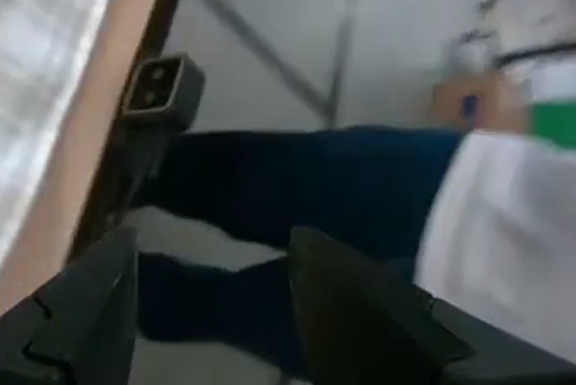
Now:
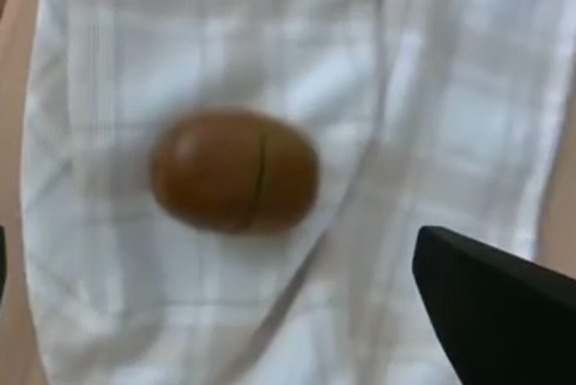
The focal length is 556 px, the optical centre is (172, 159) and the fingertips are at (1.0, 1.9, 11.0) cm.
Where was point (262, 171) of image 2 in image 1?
out of view
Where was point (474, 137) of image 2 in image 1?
[22, 53]
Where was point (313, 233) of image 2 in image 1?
out of view
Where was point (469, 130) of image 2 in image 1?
[19, 46]
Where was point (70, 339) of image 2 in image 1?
out of view
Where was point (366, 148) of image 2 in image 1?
out of view
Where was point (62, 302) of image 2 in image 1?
out of view
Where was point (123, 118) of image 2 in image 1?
out of view
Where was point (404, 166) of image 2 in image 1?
out of view
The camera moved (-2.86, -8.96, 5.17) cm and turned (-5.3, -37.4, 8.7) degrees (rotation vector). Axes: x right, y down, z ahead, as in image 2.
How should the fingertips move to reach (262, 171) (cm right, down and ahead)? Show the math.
In image 1: out of view, so can't triangulate
Depth ≈ 19.6 cm
Right of the camera = (x − centre x) × depth / focal length = (262 − 172) × 19.6 / 556 = 3.2 cm
Down from the camera = (y − centre y) × depth / focal length = (171 − 159) × 19.6 / 556 = 0.4 cm
Offset = (right, down, depth) − fingertips = (3.2, 0.4, 19.6) − (1.0, 1.9, 11.0) = (2.2, -1.5, 8.6) cm
Between the fingers? no
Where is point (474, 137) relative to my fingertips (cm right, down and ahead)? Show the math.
In image 1: (22, 53)
Lens distortion: small
With the camera's turn undone = (22, 53) rotated by (5.3, 37.4, -8.7) degrees = (379, -12)
Disparity in y = -12 − 137 = -149 px
Pixels from centre = -12 − 159 = -171 px
Depth = (focal length × move down − pixels from centre × move ahead) / disparity = (556 × (-8.96) − (-171) × 5.17) / (-149) = (-4981.76 − (-884.07)) / (-149) = -4097.69 / (-149) = 27.5 cm
Right of the camera ≈ 15.1 cm
Down from the camera ≈ -1.1 cm
Offset = (right, down, depth) − fingertips = (15.1, -1.1, 27.5) − (1.0, 1.9, 11.0) = (14.1, -3.0, 16.5) cm
Between the fingers? no
